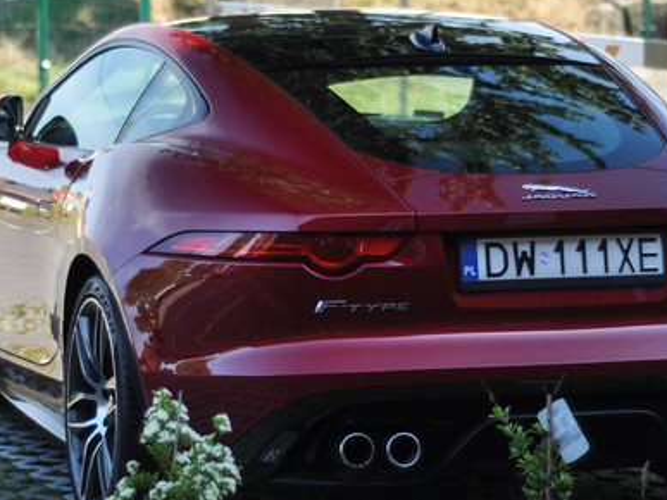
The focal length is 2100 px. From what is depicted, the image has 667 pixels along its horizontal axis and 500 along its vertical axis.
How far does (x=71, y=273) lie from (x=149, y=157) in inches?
20.1

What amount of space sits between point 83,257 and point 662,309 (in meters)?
1.63

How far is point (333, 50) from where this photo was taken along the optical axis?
601cm

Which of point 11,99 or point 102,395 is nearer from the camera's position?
point 102,395

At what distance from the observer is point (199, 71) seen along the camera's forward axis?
600 cm

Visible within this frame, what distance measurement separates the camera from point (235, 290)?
524 centimetres

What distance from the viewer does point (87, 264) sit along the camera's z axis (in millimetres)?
5913

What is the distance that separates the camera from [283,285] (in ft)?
17.0

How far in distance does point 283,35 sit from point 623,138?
44.7 inches

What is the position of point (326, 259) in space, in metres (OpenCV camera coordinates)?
(-0.02, 0.02, 5.20)

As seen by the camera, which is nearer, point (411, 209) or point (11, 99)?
point (411, 209)

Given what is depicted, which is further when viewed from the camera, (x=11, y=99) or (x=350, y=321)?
(x=11, y=99)

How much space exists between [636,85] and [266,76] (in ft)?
3.67

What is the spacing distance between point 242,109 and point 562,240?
3.21 feet

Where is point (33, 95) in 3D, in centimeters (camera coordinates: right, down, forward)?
(-258, -133, 1797)

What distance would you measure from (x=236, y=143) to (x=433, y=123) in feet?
1.76

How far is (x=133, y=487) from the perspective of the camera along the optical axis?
4.08 m

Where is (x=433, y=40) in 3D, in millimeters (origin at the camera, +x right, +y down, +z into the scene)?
(291, -610, 6101)

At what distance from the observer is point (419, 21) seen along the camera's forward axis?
6478 mm

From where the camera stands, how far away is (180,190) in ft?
17.9

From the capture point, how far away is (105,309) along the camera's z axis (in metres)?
5.65
